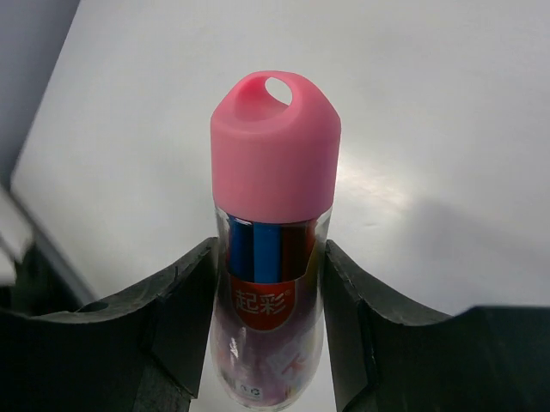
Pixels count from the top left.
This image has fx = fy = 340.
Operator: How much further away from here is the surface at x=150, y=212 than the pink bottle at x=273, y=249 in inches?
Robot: 12.3
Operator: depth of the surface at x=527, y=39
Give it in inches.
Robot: 9.8
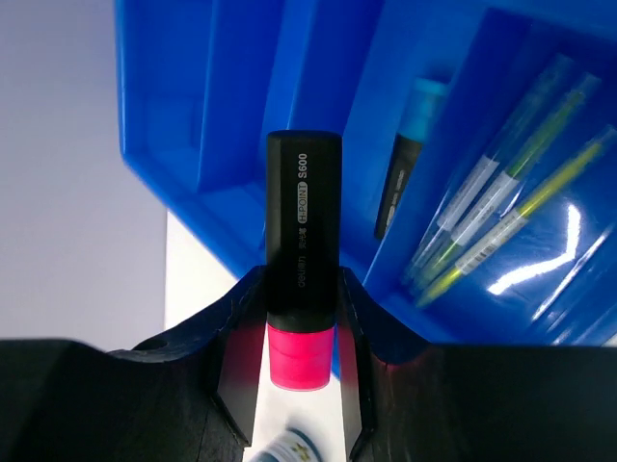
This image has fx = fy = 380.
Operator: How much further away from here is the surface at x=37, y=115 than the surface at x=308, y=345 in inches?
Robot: 7.8
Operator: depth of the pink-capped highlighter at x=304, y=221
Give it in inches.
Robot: 4.9
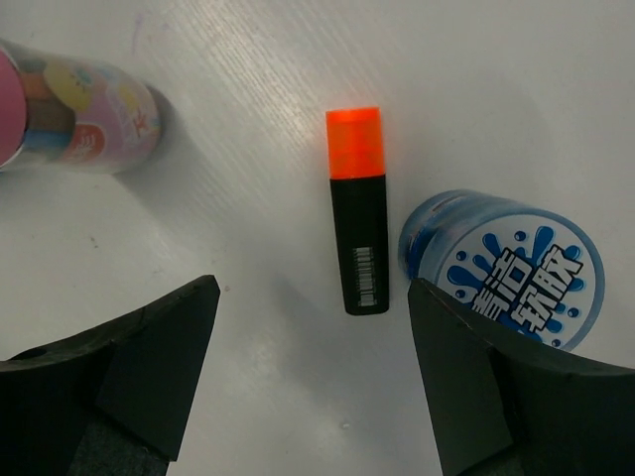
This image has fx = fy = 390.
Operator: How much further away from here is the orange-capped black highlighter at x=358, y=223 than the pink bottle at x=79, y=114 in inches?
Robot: 2.2
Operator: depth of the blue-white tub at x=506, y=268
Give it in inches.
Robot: 5.5
